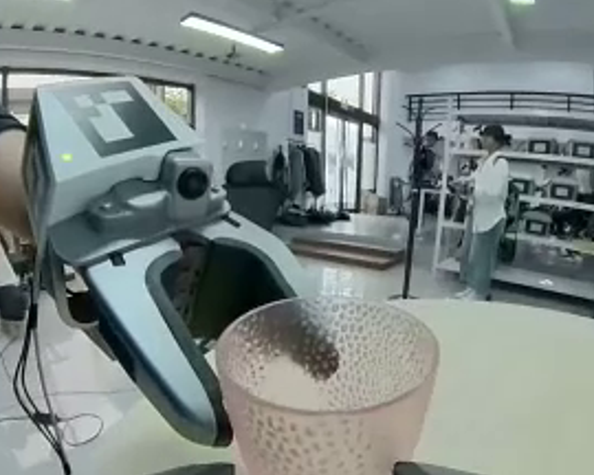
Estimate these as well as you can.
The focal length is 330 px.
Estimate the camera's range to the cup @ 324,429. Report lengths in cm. The camera is 8.7cm from the cup @ 324,429.
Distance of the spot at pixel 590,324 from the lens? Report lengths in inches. It's 19.5in away.
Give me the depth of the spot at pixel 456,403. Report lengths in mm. About 315mm.
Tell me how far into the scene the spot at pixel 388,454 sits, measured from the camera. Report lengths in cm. Approximately 9.0cm.
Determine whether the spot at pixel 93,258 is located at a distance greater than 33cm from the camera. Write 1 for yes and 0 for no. 0
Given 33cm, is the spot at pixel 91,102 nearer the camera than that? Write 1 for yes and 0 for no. 1
